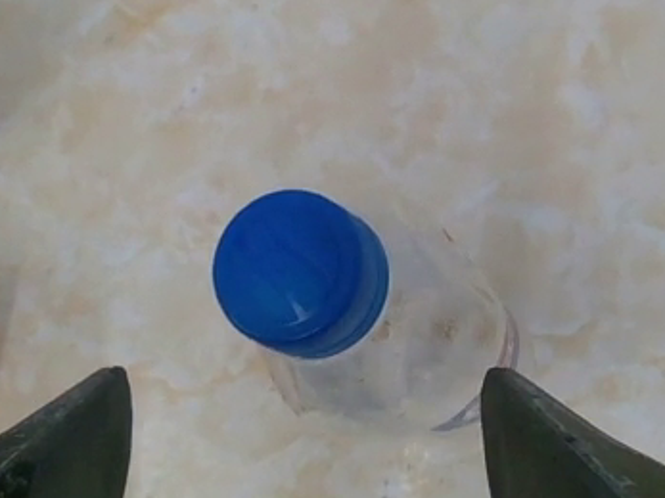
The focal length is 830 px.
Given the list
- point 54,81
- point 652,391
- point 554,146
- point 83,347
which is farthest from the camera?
point 54,81

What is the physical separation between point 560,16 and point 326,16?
117 mm

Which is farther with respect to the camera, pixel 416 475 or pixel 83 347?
pixel 83 347

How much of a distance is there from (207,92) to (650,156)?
22.2 cm

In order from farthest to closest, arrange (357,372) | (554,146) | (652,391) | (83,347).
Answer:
(83,347) → (554,146) → (652,391) → (357,372)

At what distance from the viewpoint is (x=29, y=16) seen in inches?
19.18

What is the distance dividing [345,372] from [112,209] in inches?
11.67

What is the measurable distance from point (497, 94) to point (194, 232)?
164mm

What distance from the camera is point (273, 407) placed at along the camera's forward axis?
390mm

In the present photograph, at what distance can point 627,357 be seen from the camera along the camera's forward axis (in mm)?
350

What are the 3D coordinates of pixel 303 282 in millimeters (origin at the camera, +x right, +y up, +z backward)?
(-5, -6, -148)

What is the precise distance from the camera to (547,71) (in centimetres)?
38.9

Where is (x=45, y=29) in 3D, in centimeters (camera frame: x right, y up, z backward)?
(-16.7, 12.7, -48.1)

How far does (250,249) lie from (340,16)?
0.986 feet

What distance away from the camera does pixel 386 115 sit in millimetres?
407

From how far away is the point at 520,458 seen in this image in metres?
0.120

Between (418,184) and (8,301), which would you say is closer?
(418,184)

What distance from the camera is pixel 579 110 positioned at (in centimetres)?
38.1

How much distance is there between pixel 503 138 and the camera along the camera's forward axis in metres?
0.388

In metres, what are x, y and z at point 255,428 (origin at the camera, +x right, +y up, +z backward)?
(-0.036, -0.085, -0.390)

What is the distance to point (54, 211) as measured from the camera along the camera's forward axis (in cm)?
45.0

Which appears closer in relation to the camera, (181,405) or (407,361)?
(407,361)

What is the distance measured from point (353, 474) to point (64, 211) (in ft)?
0.694
